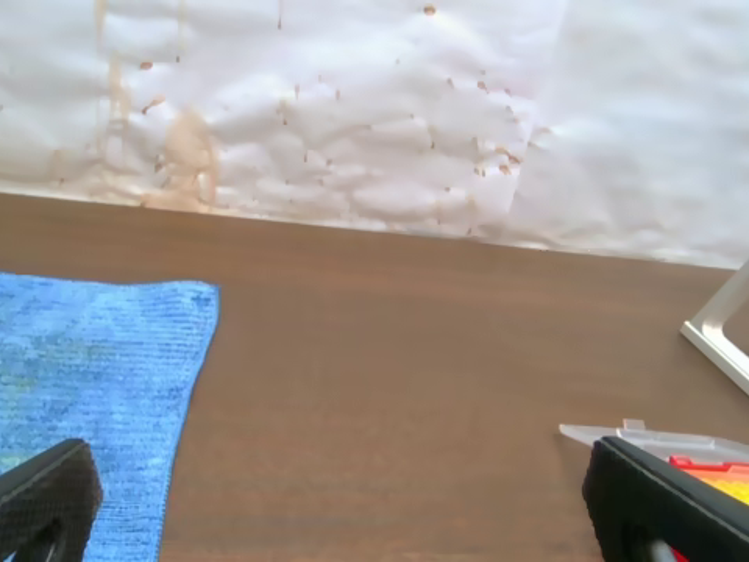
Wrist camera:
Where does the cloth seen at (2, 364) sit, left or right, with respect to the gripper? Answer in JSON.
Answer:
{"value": "left"}
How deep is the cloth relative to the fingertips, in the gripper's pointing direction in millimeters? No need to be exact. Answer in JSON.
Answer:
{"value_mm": 195}
